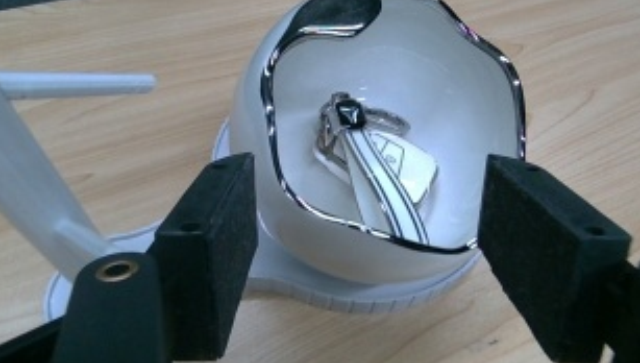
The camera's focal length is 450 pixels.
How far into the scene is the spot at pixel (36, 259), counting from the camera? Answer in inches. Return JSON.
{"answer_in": 9.1}
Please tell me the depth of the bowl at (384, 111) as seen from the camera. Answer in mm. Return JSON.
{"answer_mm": 246}
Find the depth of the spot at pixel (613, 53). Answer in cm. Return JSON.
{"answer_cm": 36.2}
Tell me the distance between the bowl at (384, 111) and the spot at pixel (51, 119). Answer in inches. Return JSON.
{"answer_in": 8.2}
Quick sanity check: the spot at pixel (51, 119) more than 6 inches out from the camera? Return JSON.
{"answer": true}
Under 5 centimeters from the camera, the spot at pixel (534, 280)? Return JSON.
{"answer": false}
